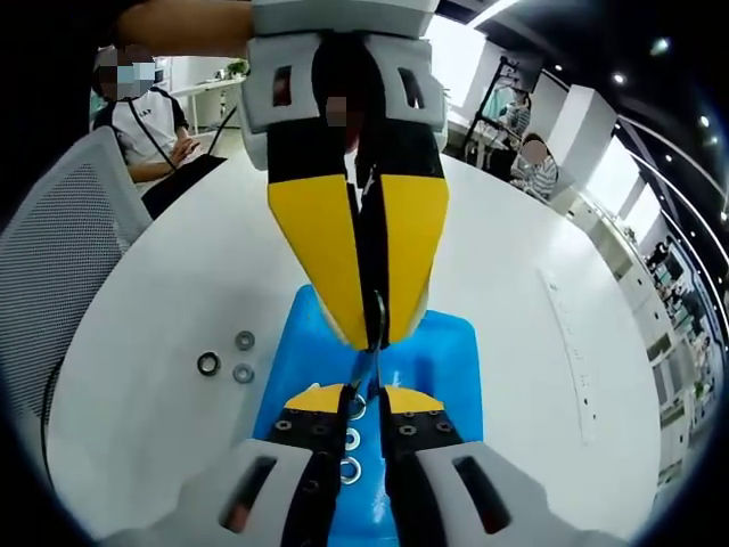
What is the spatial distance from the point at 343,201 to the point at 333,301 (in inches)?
1.01

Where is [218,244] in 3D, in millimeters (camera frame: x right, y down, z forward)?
(-155, -36, 218)

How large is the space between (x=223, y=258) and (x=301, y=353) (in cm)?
12.7

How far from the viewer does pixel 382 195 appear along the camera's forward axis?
6.2cm

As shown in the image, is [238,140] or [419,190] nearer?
[419,190]

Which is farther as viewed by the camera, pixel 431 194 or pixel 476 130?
pixel 476 130

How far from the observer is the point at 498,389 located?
18.4 centimetres

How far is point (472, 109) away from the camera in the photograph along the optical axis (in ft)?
9.551

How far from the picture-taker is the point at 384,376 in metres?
0.172

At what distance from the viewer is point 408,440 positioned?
0.211 feet

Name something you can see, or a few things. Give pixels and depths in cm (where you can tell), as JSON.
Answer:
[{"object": "container", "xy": [450, 376], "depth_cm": 15.6}, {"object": "grey mesh chair", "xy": [68, 262]}]

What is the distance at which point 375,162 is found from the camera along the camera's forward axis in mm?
66

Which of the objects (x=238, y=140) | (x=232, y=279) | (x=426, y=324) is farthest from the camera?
(x=238, y=140)

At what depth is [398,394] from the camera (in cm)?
9.8

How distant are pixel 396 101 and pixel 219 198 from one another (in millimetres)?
291

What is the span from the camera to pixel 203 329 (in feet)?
0.518

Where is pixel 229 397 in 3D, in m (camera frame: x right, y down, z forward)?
(-0.094, 0.082, 0.133)

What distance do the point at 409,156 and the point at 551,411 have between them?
283mm
